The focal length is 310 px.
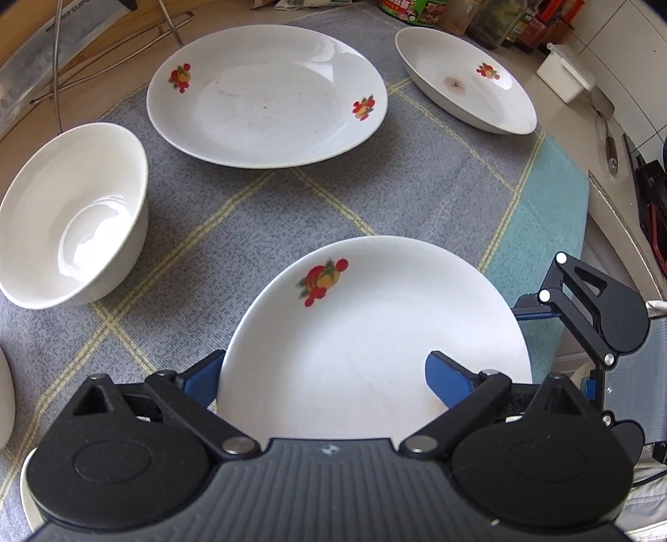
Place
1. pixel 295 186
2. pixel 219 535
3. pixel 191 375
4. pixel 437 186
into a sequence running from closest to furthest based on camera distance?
pixel 219 535
pixel 191 375
pixel 295 186
pixel 437 186

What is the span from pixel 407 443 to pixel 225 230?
0.159 meters

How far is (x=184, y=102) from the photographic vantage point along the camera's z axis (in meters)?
0.191

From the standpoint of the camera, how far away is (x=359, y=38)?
0.277 meters

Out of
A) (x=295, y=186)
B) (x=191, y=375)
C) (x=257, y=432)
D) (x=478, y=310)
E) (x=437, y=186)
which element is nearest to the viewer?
(x=191, y=375)

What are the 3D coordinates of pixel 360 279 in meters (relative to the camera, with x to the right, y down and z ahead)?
(0.016, 0.000, 0.160)

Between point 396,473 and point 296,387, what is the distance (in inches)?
3.94

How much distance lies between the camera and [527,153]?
279 millimetres

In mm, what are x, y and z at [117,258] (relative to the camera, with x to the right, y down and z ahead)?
(-97, -10, 118)

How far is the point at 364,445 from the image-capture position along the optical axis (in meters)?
0.061

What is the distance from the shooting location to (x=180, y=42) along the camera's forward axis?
0.229 meters

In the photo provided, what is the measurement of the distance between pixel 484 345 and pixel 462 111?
0.665ft

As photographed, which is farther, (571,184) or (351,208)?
(571,184)

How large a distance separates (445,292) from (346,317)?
5.9 cm

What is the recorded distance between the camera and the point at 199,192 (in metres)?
0.183

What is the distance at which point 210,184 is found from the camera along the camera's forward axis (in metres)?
0.186

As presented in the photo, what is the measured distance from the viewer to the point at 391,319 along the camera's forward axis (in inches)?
6.55

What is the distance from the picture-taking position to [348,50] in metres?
0.217

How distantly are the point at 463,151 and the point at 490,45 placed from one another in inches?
12.96

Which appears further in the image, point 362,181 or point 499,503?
point 362,181

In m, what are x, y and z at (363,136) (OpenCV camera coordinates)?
(0.022, -0.094, 0.185)

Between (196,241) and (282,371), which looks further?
(196,241)

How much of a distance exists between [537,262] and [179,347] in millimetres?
283
